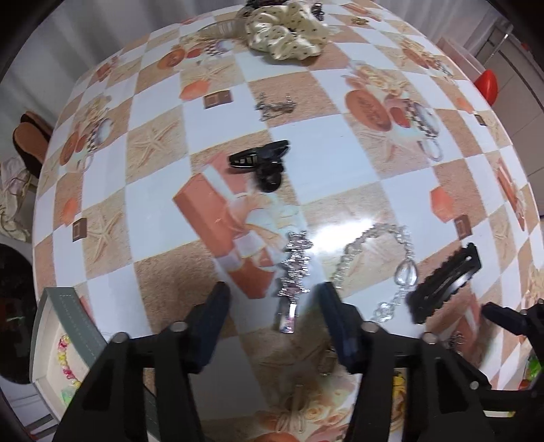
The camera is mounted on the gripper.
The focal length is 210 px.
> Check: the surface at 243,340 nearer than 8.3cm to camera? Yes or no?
No
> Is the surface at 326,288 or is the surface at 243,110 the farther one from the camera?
The surface at 243,110
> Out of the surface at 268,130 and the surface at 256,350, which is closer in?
The surface at 256,350
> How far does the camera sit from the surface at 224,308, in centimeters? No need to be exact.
11cm
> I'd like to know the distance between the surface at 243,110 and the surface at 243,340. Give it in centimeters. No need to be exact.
17cm
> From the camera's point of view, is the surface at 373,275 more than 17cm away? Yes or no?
No
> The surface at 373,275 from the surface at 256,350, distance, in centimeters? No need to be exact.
9cm
